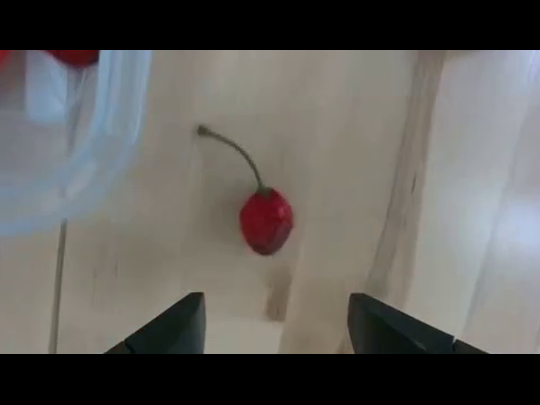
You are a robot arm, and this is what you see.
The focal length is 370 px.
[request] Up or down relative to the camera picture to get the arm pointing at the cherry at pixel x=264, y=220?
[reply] up
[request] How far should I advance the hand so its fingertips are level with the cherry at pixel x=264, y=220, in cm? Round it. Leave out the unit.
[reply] 3
